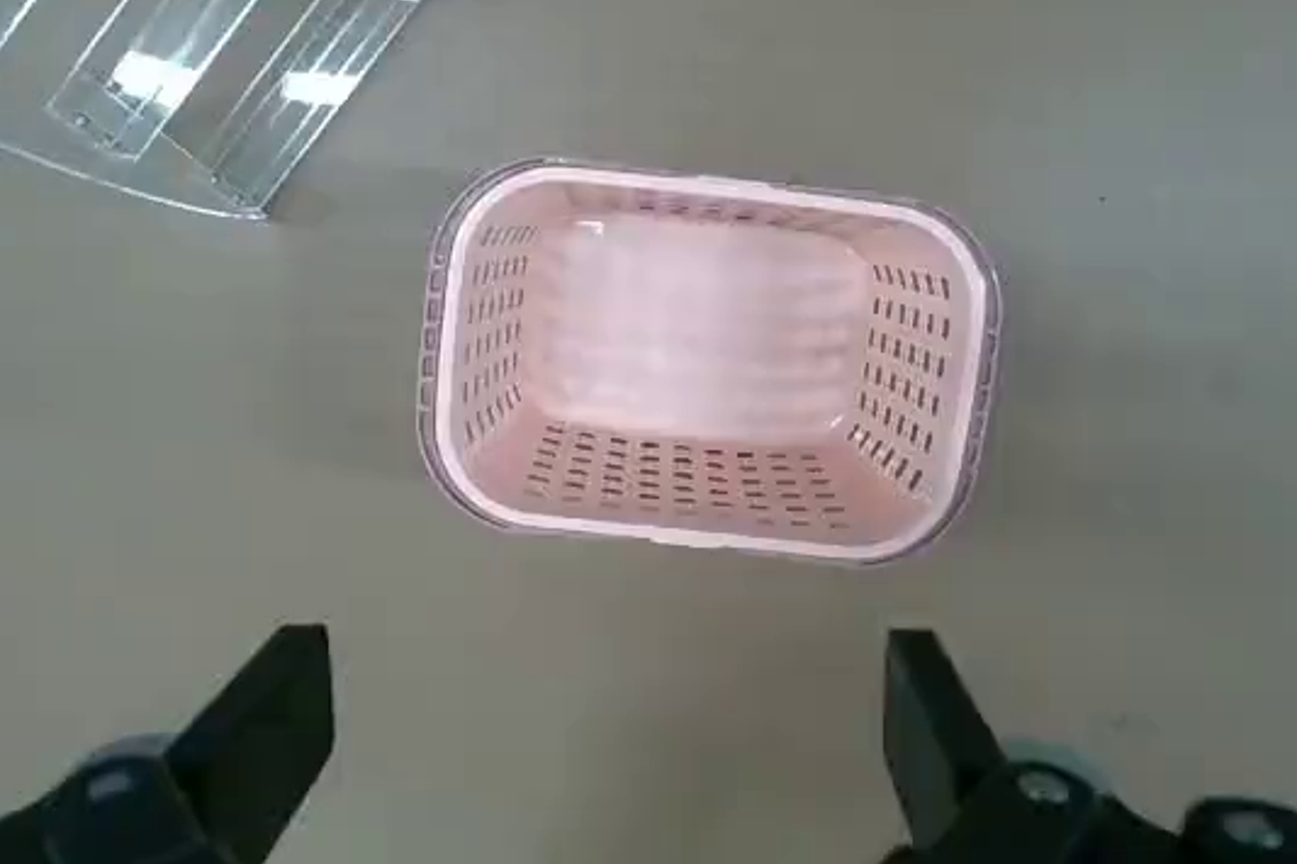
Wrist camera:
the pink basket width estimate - 19.8 cm.
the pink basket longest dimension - 29.7 cm.
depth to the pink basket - 66.6 cm.
